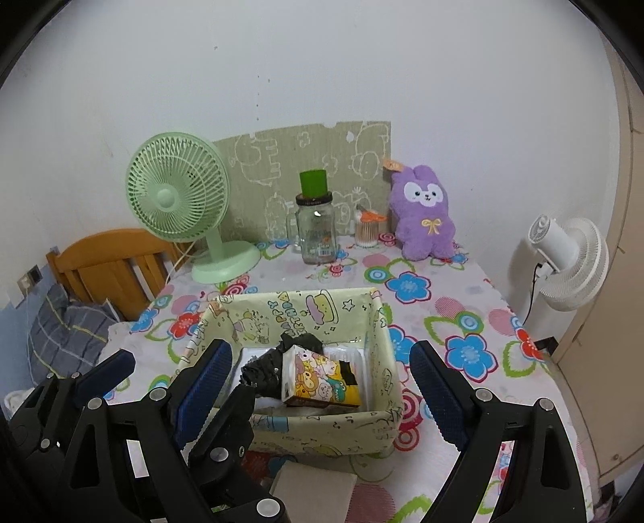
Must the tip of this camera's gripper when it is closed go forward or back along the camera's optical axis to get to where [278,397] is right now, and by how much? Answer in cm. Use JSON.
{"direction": "forward", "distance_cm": 7.6}

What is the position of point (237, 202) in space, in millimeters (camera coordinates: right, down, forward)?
(-209, -184, 585)

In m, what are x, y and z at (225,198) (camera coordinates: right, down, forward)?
(-0.164, -0.132, 0.391)

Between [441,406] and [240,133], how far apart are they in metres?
0.609

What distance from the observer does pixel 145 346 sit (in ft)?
1.114

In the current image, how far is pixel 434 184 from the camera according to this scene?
0.481 metres

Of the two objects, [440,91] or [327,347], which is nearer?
[327,347]

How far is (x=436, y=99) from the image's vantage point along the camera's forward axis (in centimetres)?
42.2

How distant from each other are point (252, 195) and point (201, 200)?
0.224 m

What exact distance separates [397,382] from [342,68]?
1.915ft

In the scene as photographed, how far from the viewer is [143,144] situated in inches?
11.57

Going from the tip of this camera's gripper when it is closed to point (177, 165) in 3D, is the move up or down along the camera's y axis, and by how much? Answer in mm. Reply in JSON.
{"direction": "up", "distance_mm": 213}

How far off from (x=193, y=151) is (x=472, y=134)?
2.013 feet

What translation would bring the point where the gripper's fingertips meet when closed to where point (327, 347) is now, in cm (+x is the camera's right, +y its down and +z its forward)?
(0.8, 5.3, 17.3)

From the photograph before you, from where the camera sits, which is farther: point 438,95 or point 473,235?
point 473,235

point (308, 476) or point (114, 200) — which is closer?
point (308, 476)

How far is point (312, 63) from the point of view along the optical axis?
39.5cm

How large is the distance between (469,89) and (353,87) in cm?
29.3

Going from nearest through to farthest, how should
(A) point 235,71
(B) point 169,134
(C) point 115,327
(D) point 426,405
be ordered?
(D) point 426,405 → (B) point 169,134 → (A) point 235,71 → (C) point 115,327

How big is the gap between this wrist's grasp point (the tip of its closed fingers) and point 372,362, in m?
0.127

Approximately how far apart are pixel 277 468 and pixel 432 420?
168 mm

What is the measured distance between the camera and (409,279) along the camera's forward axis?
0.434 m

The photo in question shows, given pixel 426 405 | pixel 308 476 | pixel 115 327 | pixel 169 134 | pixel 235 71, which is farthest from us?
pixel 115 327

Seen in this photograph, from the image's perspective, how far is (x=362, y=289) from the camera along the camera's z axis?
0.875ft

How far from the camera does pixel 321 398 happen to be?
189 millimetres

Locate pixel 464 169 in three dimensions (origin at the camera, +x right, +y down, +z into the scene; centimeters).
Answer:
(36.5, -27.0, 50.8)

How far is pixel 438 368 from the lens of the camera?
0.277 feet
